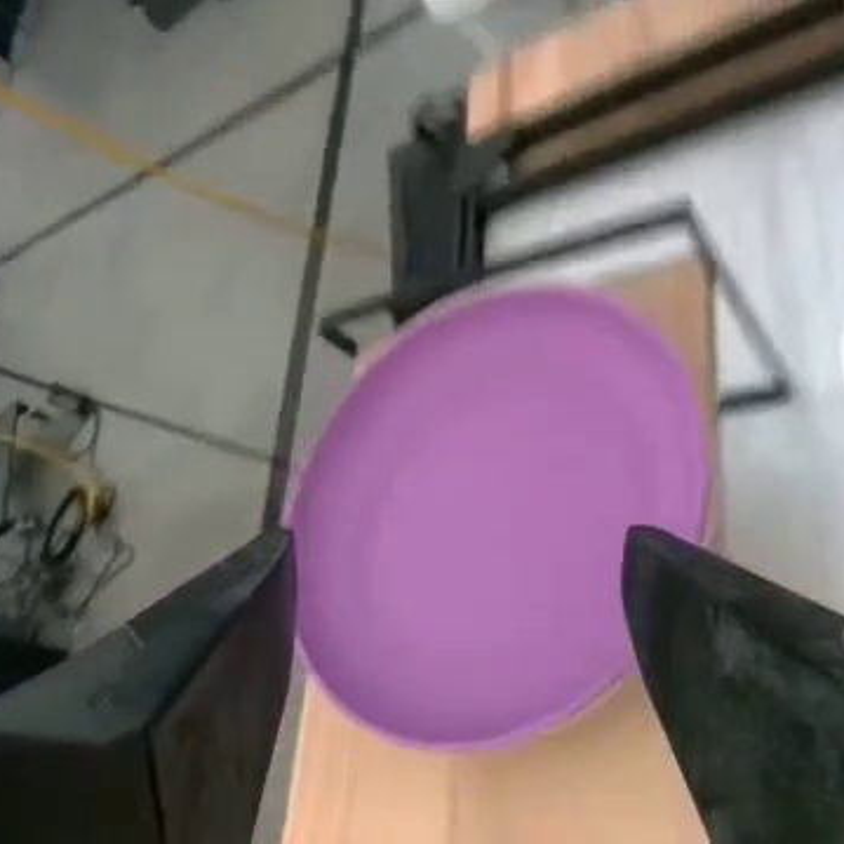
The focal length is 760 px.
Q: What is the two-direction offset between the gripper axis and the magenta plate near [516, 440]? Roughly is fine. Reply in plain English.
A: To center the magenta plate near [516, 440] on the tool axis, the gripper moves 3 centimetres right and 5 centimetres down.
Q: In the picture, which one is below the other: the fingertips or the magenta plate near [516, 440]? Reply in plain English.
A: The fingertips appear below the magenta plate near [516, 440] in the picture.
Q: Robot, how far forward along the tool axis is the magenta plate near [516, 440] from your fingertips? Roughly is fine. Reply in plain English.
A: Counting only the direction the gripper points, the magenta plate near [516, 440] is ahead of the jaw tips by 19 centimetres.
